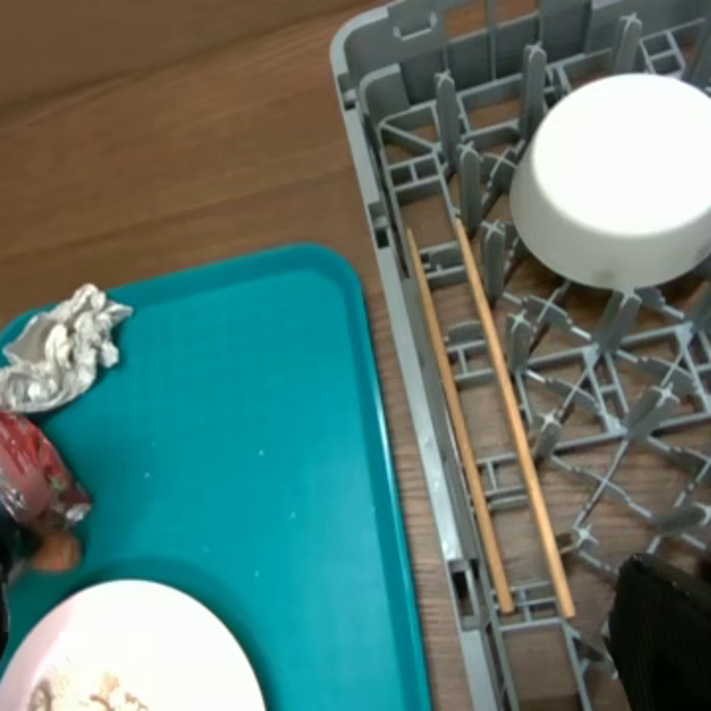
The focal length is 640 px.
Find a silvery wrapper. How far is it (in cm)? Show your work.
Location: (60, 352)
Edge pixels: (1, 408), (114, 302)
Span in the image = √((114 − 1)² + (408 − 302)²) = 155 px
Physical span ≈ 10.9 cm
Depth = focal length × physical span ÷ span in the image = 640 × 10.9 ÷ 155 = 45.0 cm
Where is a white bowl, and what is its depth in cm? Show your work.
Location: (621, 190)
Edge pixels: (611, 286), (636, 74)
Span in the image = √((636 − 611)² + (286 − 74)²) = 213 px
Physical span ≈ 11.3 cm
Depth = focal length × physical span ÷ span in the image = 640 × 11.3 ÷ 213 = 34.0 cm
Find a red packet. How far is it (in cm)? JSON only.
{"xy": [42, 494], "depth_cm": 42.8}
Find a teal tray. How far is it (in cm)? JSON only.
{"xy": [222, 441], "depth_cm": 43.9}
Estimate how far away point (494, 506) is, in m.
0.37
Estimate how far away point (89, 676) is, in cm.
40.2
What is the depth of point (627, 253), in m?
0.33
